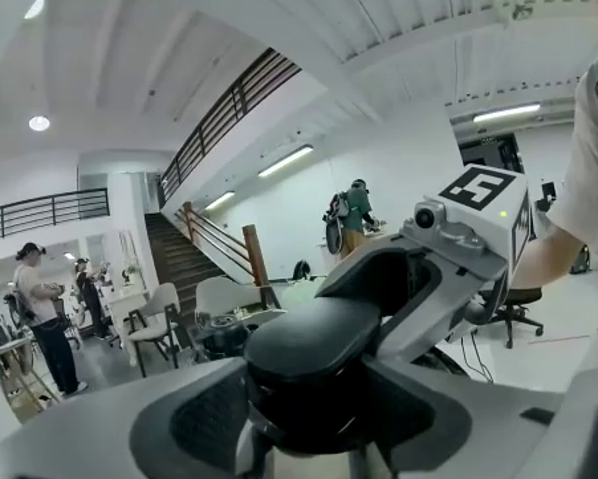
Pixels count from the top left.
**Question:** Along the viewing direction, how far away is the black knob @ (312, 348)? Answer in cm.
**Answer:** Approx. 8.9 cm

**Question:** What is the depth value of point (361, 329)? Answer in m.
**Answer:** Approx. 0.099 m

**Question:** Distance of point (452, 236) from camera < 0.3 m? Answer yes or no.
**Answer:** Yes

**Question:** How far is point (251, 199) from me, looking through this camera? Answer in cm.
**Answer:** Approx. 446.2 cm

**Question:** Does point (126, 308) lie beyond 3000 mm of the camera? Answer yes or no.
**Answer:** No

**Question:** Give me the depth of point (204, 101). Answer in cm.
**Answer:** Approx. 498.1 cm

